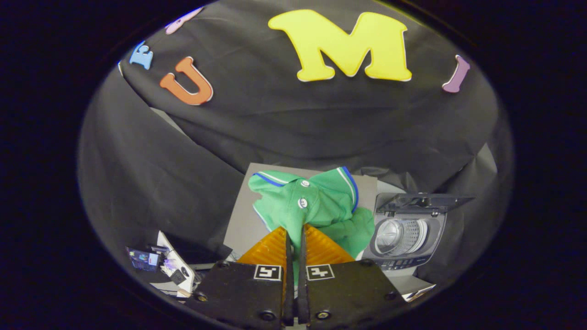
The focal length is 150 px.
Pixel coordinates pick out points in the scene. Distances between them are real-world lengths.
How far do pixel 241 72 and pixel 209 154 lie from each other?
737mm

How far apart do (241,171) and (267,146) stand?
0.48m

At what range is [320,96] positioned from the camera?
1.575ft

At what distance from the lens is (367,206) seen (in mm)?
308

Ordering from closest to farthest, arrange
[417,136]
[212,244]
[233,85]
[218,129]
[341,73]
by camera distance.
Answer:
[341,73] → [233,85] → [417,136] → [218,129] → [212,244]

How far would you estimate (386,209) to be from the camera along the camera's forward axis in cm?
47.7

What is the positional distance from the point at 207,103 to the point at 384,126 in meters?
0.86

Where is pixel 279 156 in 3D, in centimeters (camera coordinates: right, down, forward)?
(-13.4, -8.6, 105.2)

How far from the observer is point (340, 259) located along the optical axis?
8.0cm

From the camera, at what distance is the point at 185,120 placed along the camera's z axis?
666 mm

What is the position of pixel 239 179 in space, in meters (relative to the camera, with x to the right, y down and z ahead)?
(-0.494, 0.117, 1.178)

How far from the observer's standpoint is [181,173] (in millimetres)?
734

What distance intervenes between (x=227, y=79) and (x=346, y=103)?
47.3 cm

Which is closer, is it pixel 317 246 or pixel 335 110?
pixel 317 246

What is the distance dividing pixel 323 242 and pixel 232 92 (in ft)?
2.10

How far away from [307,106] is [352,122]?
22.6 centimetres

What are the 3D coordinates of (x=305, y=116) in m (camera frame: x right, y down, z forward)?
(0.033, -0.259, 0.621)

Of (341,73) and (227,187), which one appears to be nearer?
(341,73)

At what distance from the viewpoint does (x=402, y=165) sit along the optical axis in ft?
3.06

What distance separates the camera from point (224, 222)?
1031 millimetres

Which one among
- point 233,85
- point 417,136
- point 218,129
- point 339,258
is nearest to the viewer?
point 339,258

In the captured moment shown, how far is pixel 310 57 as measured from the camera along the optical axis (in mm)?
309
